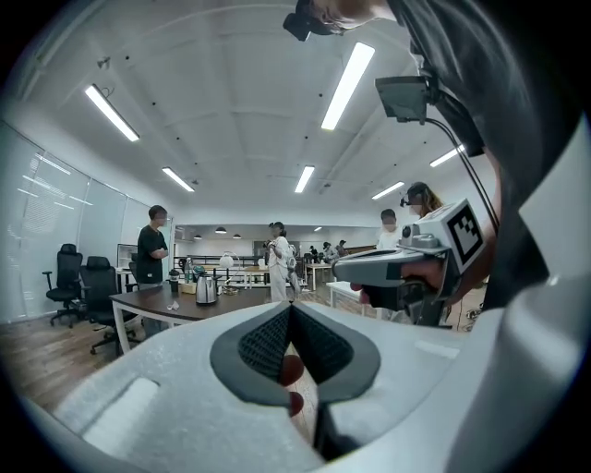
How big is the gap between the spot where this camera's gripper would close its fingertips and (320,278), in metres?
5.802

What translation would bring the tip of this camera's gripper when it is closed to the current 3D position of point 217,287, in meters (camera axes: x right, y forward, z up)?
(-0.720, 1.055, -0.442)

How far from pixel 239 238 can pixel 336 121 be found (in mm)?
5594

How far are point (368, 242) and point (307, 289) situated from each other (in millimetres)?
3848

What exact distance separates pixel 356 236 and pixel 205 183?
664.0 cm

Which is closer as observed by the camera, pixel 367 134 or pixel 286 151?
pixel 367 134

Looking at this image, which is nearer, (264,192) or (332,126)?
(332,126)

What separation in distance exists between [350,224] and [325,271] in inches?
85.05

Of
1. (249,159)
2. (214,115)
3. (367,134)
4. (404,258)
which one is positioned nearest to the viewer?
(404,258)

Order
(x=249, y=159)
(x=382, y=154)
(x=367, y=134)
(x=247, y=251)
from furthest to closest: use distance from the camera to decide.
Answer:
(x=247, y=251)
(x=249, y=159)
(x=382, y=154)
(x=367, y=134)

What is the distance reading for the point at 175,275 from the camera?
1084mm

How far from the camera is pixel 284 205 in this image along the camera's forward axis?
4.906 metres

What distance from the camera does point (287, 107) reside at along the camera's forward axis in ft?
6.828

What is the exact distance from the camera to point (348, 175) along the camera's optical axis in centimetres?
408.6

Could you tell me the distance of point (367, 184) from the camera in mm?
4324

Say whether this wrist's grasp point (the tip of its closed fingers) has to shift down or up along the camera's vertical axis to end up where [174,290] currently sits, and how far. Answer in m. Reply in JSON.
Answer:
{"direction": "down", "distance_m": 0.487}

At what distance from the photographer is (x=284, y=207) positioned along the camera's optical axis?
16.066 feet

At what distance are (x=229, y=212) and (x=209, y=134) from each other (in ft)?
8.372

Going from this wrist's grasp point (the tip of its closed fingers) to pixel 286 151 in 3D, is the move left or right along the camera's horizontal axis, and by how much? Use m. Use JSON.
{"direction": "left", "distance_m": 0.185}

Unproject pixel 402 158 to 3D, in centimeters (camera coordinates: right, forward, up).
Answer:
(287.2, 284.9, 203.0)

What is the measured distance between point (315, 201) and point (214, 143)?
3.759m

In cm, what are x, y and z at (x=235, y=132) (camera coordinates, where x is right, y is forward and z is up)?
(-131.2, 262.3, 234.6)

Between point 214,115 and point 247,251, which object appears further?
point 247,251

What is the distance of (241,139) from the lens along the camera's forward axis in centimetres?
287.5

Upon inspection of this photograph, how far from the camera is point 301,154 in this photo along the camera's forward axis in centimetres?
343.4

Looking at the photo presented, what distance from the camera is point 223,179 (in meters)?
4.403

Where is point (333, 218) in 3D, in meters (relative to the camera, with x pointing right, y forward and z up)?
(1.540, 5.167, 0.635)
